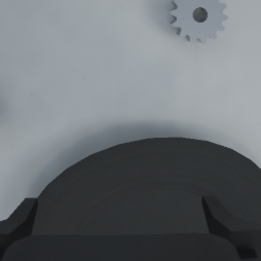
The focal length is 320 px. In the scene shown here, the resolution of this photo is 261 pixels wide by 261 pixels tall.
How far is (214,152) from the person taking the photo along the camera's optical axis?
0.20 m

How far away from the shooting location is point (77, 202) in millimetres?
218

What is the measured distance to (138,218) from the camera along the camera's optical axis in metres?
0.24

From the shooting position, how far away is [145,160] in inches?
8.13

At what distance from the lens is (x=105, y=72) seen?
194mm

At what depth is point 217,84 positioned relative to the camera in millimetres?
202

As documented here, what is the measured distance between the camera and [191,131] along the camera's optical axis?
8.43 inches

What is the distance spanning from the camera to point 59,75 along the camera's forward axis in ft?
0.63

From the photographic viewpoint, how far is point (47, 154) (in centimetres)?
21.4

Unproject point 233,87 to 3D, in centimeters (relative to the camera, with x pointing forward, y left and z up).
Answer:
(20.3, -6.9, 2.9)

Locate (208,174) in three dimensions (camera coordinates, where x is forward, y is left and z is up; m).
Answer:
(0.216, -0.054, -0.030)
